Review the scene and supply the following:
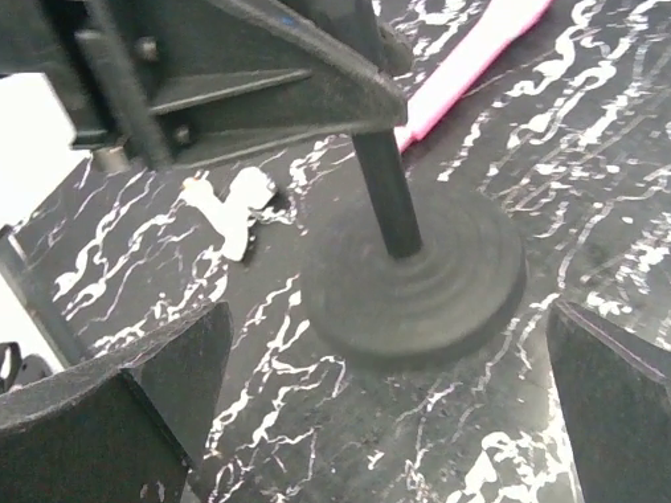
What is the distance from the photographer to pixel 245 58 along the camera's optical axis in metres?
0.174

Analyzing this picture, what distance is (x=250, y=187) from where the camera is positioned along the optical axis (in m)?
0.567

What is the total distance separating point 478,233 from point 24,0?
19.3 centimetres

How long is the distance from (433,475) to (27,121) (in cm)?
60.0

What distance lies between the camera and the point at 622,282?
17.07 inches

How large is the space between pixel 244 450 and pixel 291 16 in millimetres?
420

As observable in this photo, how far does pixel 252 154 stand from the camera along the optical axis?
7.63 inches

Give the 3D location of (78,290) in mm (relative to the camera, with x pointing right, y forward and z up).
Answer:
(-272, 645, -41)

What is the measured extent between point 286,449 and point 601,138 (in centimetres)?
38.2

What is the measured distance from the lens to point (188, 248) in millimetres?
610

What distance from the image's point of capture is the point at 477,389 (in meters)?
0.449

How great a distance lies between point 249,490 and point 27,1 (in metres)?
0.430

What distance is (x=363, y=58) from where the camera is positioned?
0.589ft

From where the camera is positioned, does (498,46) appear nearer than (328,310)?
No

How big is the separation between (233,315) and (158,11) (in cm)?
41.8

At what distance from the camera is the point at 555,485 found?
404 millimetres

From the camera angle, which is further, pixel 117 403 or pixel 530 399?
pixel 530 399

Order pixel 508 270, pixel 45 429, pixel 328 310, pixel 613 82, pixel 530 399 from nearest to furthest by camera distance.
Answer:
1. pixel 45 429
2. pixel 508 270
3. pixel 328 310
4. pixel 530 399
5. pixel 613 82

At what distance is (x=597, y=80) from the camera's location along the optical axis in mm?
501

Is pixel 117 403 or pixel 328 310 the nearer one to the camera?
pixel 117 403

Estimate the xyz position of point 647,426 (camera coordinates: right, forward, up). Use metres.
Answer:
(0.050, 0.087, -0.028)

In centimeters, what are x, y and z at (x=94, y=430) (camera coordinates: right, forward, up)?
(-3.4, 8.7, -2.6)

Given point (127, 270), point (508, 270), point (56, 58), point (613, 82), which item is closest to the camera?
point (56, 58)
